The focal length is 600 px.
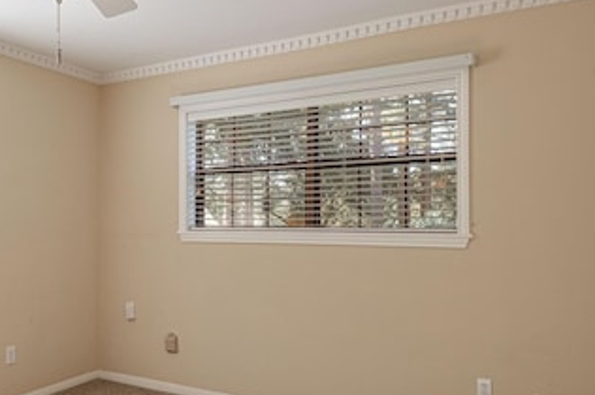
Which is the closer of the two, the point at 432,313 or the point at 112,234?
the point at 432,313

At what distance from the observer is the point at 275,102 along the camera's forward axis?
3968mm

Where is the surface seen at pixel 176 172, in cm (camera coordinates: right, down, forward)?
(-90, -19, 430)

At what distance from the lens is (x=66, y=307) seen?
4.22m

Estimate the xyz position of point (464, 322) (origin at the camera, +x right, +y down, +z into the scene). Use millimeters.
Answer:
(887, 686, 3466)

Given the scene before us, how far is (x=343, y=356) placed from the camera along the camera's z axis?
3.73 meters

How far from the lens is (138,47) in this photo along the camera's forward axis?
3.95 metres

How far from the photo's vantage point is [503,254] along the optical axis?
339 cm

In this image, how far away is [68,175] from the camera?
4247mm

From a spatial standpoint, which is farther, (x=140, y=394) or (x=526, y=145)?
(x=140, y=394)

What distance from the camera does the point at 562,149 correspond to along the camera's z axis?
10.8ft

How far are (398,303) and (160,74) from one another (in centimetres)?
235

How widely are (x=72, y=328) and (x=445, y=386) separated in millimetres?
2611

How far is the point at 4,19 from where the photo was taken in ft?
10.7

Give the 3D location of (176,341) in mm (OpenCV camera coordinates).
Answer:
(-890, 1048, 4243)

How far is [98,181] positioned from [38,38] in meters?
1.31

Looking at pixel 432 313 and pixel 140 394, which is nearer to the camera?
pixel 432 313

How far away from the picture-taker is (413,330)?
141 inches

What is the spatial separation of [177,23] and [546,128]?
210cm

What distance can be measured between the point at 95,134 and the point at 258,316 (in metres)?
1.94

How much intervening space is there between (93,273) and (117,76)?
1.57m
